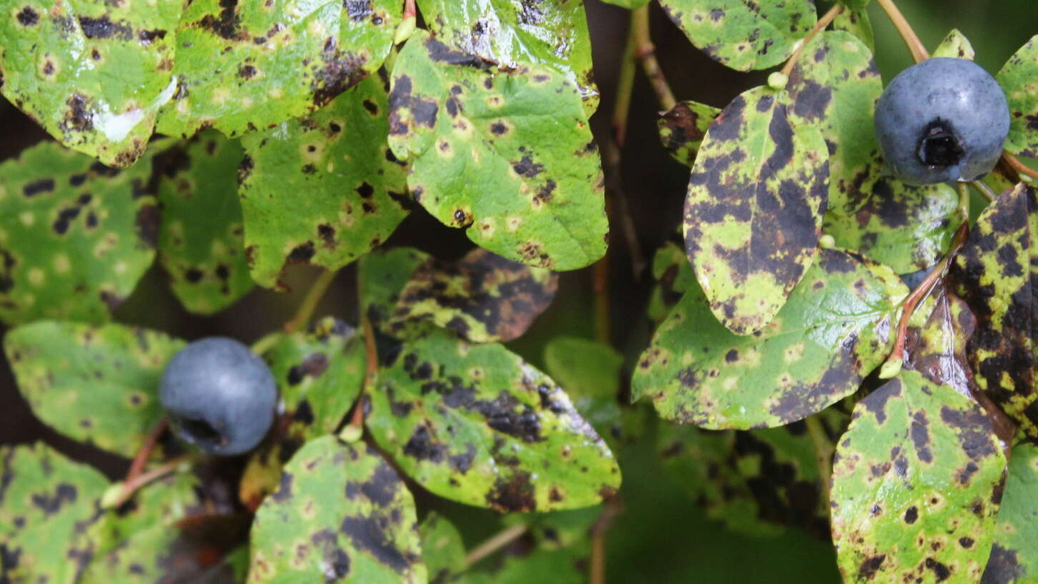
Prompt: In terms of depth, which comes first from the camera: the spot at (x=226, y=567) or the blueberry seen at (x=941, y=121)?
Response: The blueberry seen at (x=941, y=121)

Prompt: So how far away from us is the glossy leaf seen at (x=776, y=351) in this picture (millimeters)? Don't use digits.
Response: One hundred fourteen millimetres

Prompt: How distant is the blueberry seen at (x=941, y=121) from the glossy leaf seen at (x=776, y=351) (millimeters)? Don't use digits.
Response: Twenty millimetres

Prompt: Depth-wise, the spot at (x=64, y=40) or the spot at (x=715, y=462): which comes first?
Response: The spot at (x=64, y=40)

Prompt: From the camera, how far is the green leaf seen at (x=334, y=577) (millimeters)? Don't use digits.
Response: One hundred twenty-three millimetres

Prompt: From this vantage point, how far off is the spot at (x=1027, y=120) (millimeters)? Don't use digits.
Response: One hundred fifteen millimetres

